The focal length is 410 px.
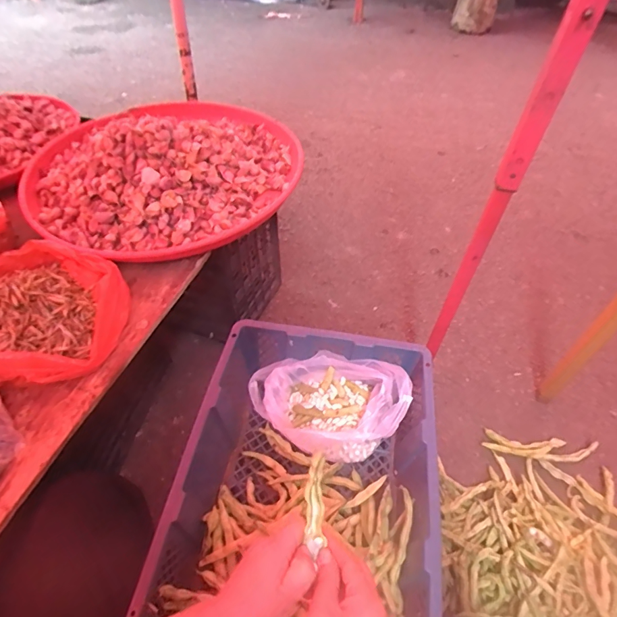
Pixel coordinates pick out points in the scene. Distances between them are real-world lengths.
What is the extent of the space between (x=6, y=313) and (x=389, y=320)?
97.7 cm

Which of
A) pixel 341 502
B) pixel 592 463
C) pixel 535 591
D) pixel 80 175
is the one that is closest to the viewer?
pixel 341 502

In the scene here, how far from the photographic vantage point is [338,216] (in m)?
1.655

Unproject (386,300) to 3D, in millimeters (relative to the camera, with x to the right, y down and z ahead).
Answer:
(257, -28, 1359)

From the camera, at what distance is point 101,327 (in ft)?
2.250

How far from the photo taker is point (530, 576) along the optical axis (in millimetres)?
783

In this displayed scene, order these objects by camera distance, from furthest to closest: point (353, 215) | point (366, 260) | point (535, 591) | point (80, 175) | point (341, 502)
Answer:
point (353, 215) → point (366, 260) → point (80, 175) → point (535, 591) → point (341, 502)

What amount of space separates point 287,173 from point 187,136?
0.237 meters

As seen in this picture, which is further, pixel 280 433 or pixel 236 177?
pixel 236 177

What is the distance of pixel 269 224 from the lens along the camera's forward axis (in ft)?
3.922

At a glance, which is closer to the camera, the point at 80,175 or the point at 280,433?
the point at 280,433

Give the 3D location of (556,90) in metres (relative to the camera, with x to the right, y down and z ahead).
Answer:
(0.312, -0.274, 0.519)

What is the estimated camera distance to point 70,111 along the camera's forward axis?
1.198 m

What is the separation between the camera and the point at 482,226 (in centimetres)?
70.3

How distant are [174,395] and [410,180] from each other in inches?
51.29

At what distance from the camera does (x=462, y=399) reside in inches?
43.83

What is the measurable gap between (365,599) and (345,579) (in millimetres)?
29

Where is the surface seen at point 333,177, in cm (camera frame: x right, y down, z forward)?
(11.1, -57.0, 180.1)

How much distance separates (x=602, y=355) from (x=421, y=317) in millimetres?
518

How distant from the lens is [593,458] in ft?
3.241

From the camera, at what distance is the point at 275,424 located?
70.9 centimetres

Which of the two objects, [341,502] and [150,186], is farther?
[150,186]

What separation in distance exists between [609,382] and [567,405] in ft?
0.536
